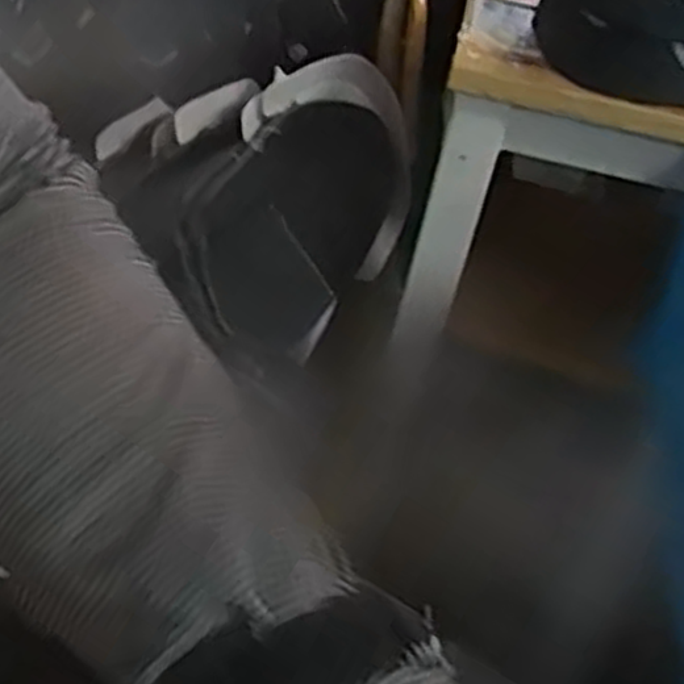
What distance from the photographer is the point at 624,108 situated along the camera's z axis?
675 millimetres

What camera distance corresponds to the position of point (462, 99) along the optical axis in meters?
0.69

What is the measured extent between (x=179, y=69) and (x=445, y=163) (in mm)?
269

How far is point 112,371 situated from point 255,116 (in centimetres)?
52.0

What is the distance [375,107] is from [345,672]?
26.35 inches

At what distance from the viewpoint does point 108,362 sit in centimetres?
27.7

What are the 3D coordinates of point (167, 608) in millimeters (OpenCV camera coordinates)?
(-44, 66, 252)

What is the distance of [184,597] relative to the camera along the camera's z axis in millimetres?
251

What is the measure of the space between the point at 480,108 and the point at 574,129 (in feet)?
0.22

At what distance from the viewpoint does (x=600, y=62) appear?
704mm

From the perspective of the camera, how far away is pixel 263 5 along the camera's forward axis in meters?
0.85

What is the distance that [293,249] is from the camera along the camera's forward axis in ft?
2.80

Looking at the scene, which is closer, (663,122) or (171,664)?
(171,664)

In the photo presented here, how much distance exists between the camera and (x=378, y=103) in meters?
0.85

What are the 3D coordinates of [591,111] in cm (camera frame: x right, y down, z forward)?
(17.4, -16.2, 68.4)

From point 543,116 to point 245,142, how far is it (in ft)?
0.74

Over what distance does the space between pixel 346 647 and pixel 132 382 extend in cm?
9.0

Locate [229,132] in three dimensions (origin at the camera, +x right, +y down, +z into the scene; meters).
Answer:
(-0.094, -0.176, 0.802)

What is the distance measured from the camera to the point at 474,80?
676 mm
